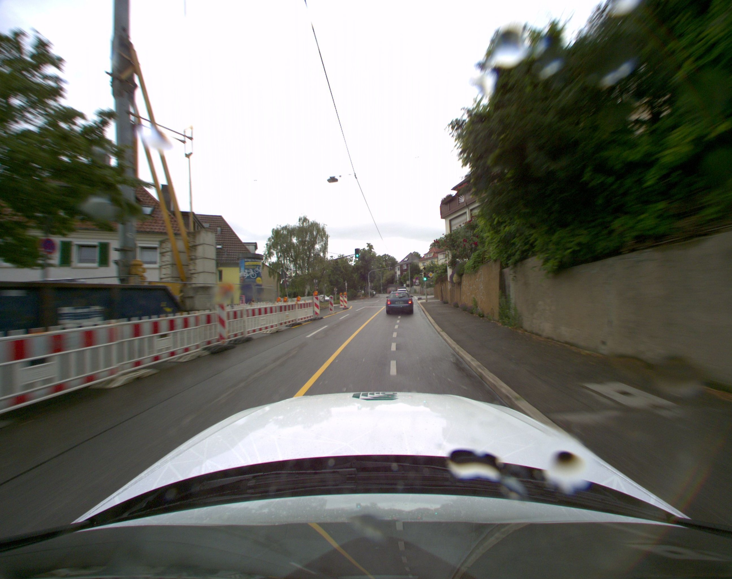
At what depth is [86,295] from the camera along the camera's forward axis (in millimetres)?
4834

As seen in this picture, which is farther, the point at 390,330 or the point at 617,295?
the point at 390,330

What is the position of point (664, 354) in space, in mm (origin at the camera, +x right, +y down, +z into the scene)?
(4297, 964, 4016)

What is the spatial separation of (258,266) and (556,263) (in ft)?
53.3

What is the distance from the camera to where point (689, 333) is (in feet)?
12.1

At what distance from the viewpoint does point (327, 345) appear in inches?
299

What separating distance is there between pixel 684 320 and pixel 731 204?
155 cm

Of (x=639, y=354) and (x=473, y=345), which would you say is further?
(x=473, y=345)

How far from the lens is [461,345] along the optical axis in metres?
6.90

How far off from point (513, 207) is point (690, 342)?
3.49m

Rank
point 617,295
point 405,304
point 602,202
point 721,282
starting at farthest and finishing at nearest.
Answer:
point 405,304 → point 602,202 → point 617,295 → point 721,282

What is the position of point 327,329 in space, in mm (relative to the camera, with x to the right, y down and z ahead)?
(-1773, 1657, 11148)

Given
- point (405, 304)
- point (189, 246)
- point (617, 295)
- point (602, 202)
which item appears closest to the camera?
point (617, 295)

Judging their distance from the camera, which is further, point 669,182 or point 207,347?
point 207,347

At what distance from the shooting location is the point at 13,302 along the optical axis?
3.83m

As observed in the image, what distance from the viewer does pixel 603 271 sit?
207 inches

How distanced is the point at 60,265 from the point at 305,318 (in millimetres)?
8575

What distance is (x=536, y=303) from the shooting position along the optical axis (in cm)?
766

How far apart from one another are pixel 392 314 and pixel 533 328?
32.2ft

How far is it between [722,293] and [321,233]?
115ft

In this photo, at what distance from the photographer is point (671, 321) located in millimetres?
3940

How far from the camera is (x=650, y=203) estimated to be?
4.49 m

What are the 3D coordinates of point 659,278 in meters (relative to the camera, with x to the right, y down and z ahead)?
(4.36, -0.14, 4.13)
